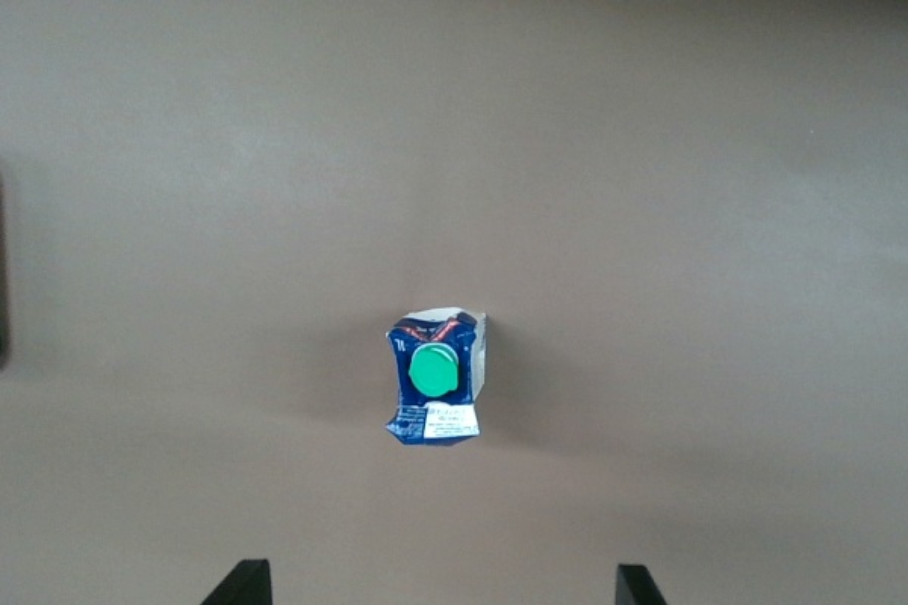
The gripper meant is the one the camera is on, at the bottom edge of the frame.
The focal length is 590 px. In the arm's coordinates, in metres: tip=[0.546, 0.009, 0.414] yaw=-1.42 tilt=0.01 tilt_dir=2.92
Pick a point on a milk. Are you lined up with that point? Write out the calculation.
Milk: pixel (438, 378)
Going straight down, the gripper lands at: (469, 414)
Error right in the picture ≈ -0.019 m
Error up in the picture ≈ 0.025 m
Picture right, in the arm's axes = (cos(yaw), sin(yaw)) = (cos(-1.42), sin(-1.42)) = (0.150, -0.989)
Picture up, in the arm's axes = (-sin(yaw), cos(yaw)) = (0.989, 0.150)
Move = error right · picture right + error up · picture up = -0.019 · (0.150, -0.989) + 0.025 · (0.989, 0.150) = (0.022, 0.023) m
New position = tip + move = (0.546, 0.009) + (0.022, 0.023) = (0.568, 0.032) m
Distance to move = √(0.022² + 0.023²) = 0.032 m
Lined up (within 0.02 m)? 0.032 ≥ 0.02, so no
